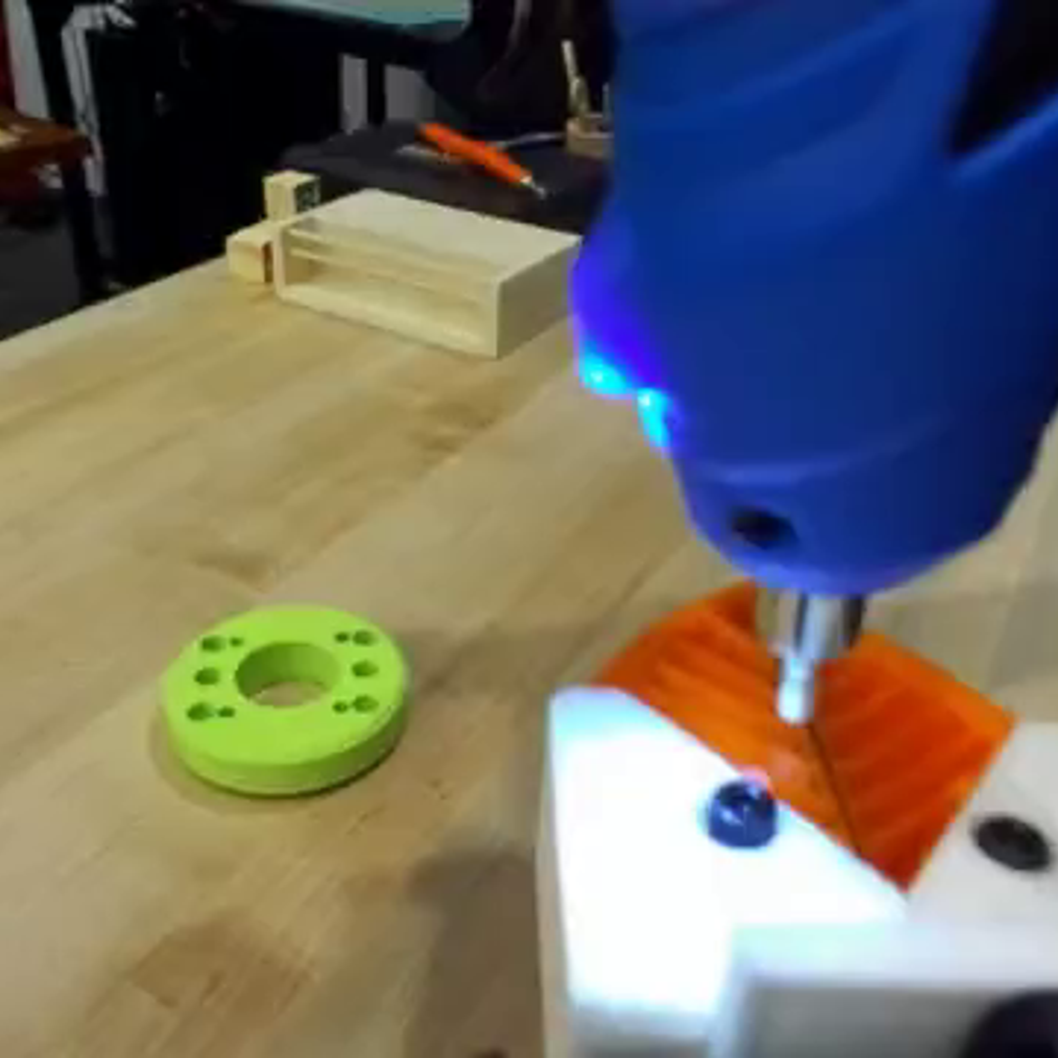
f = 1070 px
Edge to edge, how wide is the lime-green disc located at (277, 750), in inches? 3.4 inches
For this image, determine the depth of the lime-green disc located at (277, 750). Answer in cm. 36.2 centimeters
